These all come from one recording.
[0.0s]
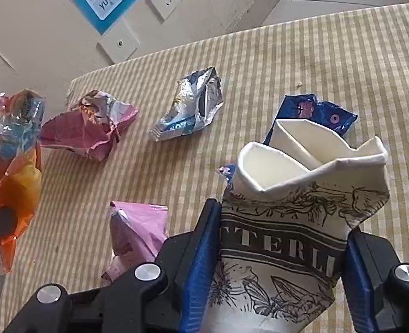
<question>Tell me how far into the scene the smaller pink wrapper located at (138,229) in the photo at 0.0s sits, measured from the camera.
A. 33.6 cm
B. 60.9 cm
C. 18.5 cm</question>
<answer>C</answer>
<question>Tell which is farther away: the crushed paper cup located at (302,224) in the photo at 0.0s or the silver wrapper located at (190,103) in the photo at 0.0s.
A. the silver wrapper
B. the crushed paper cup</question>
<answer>A</answer>
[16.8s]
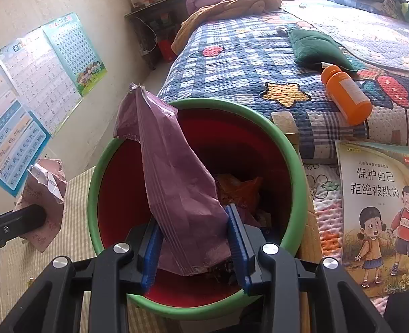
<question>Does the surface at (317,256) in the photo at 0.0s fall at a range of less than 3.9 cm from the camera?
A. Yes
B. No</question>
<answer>B</answer>
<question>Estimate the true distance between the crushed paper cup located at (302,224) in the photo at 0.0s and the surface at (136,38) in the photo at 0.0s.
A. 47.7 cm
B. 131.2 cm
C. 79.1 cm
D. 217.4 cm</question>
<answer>C</answer>
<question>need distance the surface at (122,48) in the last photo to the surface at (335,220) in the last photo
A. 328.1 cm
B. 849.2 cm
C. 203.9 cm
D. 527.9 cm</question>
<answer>C</answer>
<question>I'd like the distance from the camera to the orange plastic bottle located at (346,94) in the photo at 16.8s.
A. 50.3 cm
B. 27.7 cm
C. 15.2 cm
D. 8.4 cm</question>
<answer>B</answer>
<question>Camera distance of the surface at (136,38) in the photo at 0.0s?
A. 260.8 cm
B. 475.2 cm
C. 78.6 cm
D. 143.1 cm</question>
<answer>C</answer>
